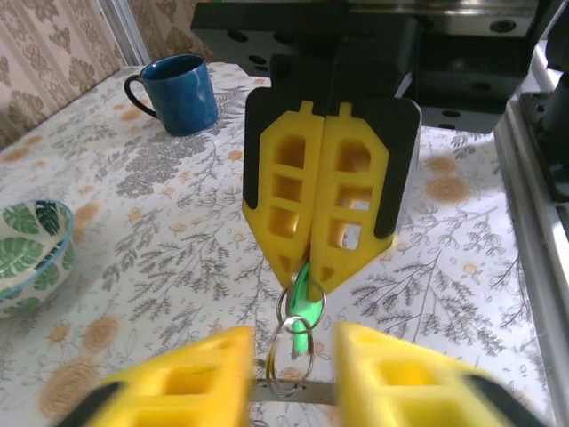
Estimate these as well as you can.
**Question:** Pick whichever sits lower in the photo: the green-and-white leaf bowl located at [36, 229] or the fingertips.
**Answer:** the fingertips

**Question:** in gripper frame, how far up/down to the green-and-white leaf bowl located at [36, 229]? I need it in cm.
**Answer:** down by 8.8

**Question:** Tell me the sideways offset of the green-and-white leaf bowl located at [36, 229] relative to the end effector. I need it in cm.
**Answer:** left by 24.8

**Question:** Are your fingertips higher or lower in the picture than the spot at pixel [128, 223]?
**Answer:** lower

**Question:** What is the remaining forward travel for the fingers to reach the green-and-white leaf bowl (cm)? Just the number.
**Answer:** 22.6

